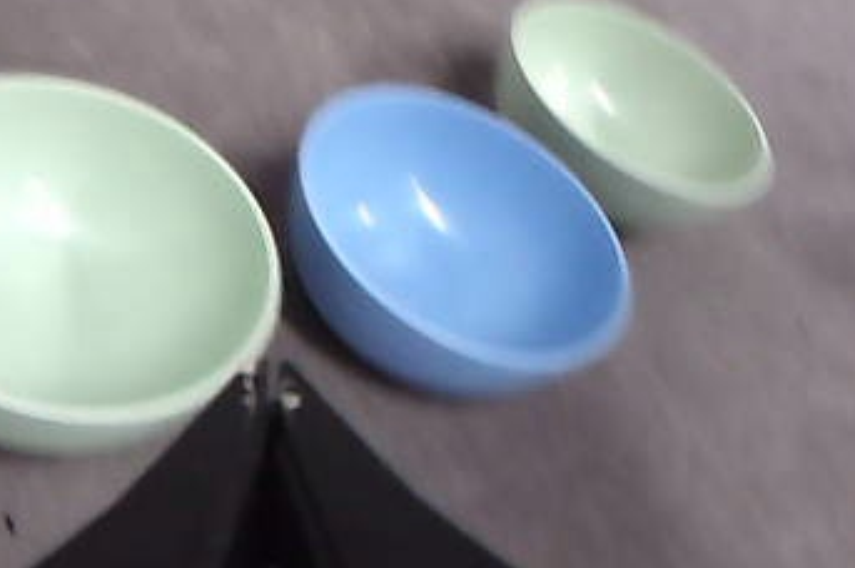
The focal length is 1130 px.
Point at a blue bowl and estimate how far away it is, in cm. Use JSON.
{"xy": [462, 237], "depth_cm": 48.6}
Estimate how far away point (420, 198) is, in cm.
49.0
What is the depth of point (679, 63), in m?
0.60
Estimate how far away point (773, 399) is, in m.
0.51
